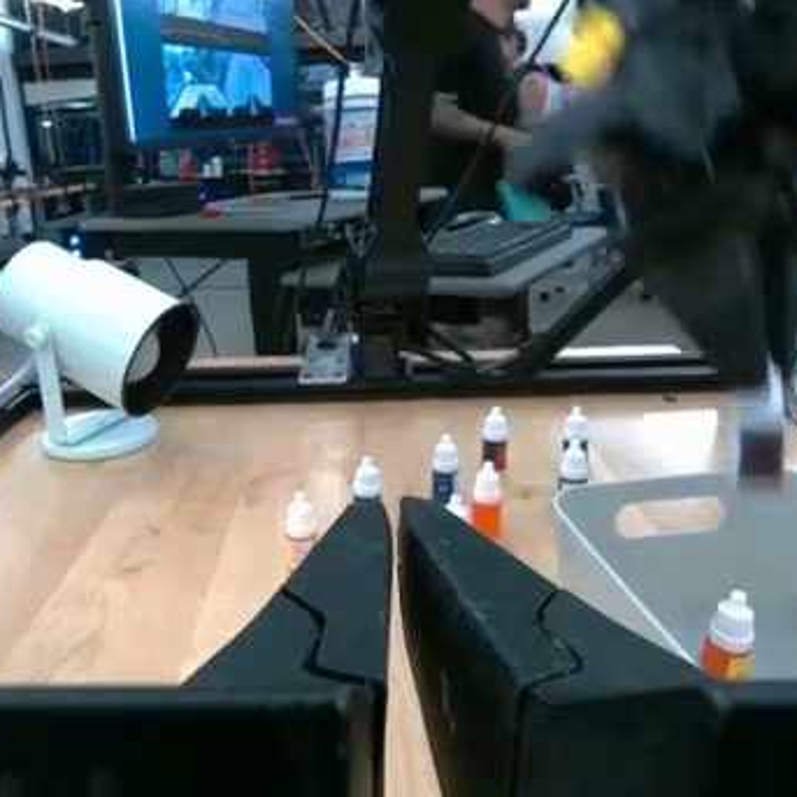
Q: Would a 20 centimetres slot accommodate the big white cylinder @ (x=119, y=328) widthwise? True or false?
A: true
Q: The length of the big white cylinder @ (x=119, y=328) is what? Use cm.
A: It comes to about 17.0 centimetres.
Q: Which one's nearer, the big white cylinder @ (x=119, y=328) or the tiny bottle @ (x=730, y=635)?
A: The tiny bottle sits closer.
